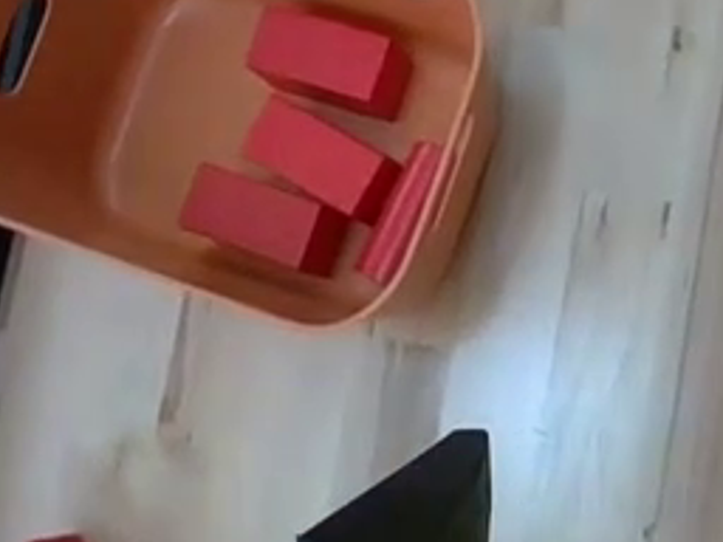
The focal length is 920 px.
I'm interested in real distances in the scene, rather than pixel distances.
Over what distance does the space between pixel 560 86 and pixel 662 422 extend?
0.503 feet

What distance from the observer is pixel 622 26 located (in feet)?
1.29

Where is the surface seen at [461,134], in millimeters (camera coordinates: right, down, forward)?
(39, -52, 348)

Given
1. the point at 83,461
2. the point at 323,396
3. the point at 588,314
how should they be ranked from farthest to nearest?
the point at 83,461 > the point at 323,396 > the point at 588,314

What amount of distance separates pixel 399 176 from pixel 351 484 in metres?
0.14

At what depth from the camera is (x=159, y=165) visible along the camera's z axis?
0.46 m

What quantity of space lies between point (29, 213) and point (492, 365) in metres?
0.20

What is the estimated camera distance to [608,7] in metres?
0.40

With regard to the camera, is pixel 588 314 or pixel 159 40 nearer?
pixel 588 314

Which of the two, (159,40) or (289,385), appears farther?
(159,40)

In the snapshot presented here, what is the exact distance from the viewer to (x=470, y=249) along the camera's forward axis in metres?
0.40

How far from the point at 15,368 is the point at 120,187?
0.328 ft

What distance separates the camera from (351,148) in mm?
396

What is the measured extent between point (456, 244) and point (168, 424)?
15.7 centimetres

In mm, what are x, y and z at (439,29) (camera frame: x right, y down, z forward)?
(34, -102, 393)

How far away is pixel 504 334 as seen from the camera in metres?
0.39

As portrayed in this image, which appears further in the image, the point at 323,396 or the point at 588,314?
the point at 323,396

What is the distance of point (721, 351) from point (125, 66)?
304 mm

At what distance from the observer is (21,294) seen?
48.3 centimetres

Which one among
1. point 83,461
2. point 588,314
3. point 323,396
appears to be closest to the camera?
point 588,314

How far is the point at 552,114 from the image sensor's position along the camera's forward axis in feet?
1.31

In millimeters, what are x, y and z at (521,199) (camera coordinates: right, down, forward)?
(70, -32, 398)

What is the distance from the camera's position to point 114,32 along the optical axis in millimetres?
456
